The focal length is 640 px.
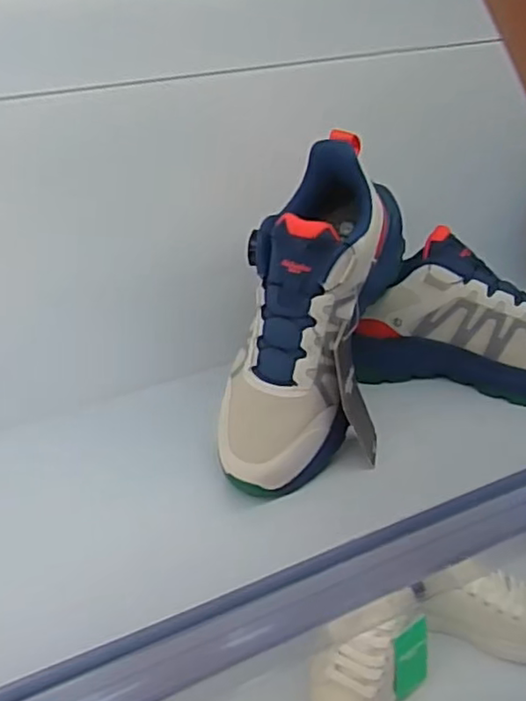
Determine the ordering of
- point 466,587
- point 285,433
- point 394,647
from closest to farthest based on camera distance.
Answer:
1. point 285,433
2. point 394,647
3. point 466,587

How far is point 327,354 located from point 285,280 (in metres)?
0.061

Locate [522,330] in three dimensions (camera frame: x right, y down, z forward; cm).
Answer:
(21.5, -1.5, 51.4)

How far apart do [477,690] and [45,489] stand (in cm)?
53.1

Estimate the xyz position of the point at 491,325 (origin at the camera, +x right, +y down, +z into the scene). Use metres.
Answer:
(0.193, -0.019, 0.527)

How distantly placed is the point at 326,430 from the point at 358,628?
0.285 meters

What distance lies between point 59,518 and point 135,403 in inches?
5.66

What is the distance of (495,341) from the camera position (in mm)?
531

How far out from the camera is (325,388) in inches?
18.23

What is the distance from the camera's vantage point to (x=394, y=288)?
55.2 centimetres

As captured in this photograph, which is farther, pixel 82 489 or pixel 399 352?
pixel 82 489

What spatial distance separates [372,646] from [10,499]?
40.1cm

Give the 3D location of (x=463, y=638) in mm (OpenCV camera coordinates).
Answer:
(236, 340, 724)

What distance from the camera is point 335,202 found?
0.532m

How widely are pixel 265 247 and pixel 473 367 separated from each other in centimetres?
22.1

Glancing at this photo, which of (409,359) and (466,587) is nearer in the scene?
(409,359)

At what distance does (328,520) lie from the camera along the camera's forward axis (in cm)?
65.6

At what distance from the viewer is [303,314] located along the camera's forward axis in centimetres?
45.3

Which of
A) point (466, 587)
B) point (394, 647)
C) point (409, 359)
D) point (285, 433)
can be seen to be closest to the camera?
point (285, 433)

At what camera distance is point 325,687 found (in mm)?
664

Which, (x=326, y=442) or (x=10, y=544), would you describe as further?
(x=10, y=544)

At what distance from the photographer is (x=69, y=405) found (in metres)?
0.730

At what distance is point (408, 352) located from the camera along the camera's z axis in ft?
1.932
